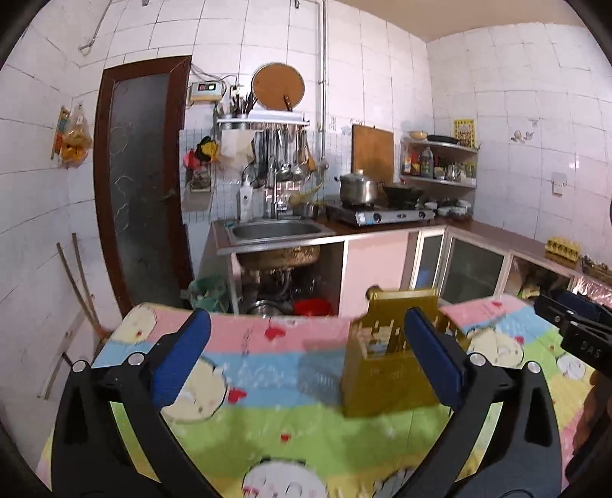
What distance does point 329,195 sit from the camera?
1.674 metres

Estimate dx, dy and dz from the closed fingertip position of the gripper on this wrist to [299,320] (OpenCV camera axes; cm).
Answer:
(-1.3, 12.4, 34.2)

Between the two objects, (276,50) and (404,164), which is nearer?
(276,50)

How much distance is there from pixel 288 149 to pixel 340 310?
1.040 m

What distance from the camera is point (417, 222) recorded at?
1463 millimetres

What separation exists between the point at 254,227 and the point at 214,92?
2.897ft

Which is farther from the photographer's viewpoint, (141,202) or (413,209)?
(413,209)

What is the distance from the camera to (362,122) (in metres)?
1.649

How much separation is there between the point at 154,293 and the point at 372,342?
1.597 meters

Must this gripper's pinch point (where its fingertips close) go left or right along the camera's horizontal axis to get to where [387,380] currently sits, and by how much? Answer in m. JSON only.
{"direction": "right", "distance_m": 0.096}

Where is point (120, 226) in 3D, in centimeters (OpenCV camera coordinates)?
(-120.1, -11.5, 118.0)

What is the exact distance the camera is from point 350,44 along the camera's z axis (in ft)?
4.603

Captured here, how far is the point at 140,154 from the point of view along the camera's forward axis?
3.673ft

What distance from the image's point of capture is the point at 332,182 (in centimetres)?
166.3

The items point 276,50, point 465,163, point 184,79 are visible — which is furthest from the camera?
point 465,163

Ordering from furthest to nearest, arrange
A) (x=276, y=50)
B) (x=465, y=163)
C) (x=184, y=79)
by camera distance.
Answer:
(x=465, y=163) > (x=276, y=50) > (x=184, y=79)

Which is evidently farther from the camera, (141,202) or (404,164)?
(404,164)

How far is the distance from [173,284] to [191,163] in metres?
0.814

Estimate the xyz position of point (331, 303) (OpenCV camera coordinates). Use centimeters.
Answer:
(15.0, 34.6, 134.6)

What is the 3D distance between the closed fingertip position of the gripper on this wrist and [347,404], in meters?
0.223

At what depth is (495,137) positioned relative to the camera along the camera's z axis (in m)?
1.382

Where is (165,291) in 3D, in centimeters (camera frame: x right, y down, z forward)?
(-98.2, 33.2, 141.5)

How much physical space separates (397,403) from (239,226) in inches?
46.68

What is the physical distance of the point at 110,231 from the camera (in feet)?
3.773

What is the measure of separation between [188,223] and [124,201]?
476mm

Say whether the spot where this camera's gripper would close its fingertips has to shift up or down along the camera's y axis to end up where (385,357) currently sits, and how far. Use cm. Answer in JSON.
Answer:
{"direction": "down", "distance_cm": 8.6}

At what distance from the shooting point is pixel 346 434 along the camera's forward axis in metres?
0.231
